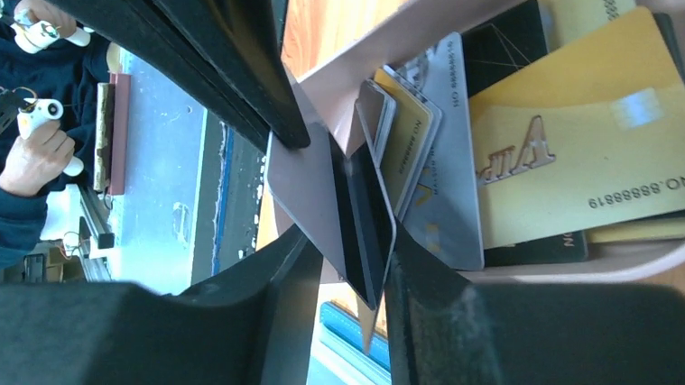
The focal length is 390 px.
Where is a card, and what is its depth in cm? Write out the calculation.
Position in the image: (596, 157)
Edge pixels: (572, 43), (608, 224)
Size in the image = sqrt((608 - 572)^2 + (224 - 43)^2) = 185 px
True size: about 5.4 cm
Depth = focal length * true size / size in the image = 390 * 5.4 / 185 = 11.4 cm
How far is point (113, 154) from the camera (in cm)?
62.1
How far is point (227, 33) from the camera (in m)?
0.085
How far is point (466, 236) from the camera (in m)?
0.136
